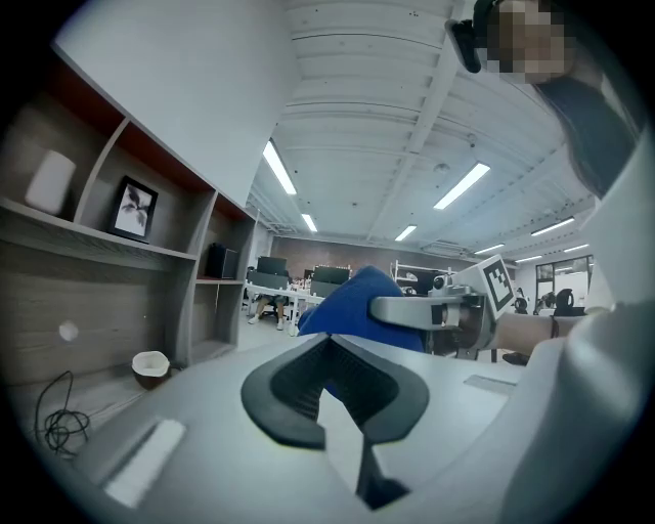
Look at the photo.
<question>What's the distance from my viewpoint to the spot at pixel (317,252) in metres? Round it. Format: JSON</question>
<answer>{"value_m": 5.2}</answer>
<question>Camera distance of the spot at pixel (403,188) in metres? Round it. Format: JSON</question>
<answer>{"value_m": 2.6}</answer>
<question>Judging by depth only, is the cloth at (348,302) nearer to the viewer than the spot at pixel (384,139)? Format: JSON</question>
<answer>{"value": true}</answer>
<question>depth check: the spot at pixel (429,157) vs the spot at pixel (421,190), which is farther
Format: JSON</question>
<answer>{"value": "spot at pixel (421,190)"}</answer>
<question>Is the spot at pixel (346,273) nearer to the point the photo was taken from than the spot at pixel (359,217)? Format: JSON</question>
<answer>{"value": true}</answer>
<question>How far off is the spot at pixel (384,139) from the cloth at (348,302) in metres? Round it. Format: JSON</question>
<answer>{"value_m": 2.4}</answer>
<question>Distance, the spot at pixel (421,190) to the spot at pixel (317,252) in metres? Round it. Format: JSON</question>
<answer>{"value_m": 3.5}</answer>
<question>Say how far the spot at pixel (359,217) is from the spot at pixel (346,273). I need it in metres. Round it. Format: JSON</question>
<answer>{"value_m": 2.0}</answer>
